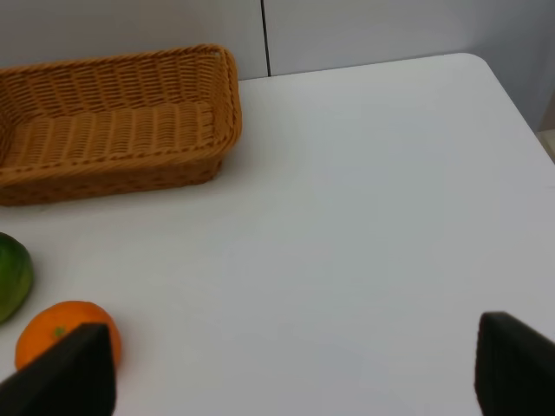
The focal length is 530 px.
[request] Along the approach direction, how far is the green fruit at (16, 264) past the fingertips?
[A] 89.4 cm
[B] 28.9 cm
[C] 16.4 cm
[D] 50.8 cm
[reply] B
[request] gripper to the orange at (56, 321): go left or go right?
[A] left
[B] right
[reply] A
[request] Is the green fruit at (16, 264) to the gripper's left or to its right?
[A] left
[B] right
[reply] A
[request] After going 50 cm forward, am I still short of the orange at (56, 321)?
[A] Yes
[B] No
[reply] B
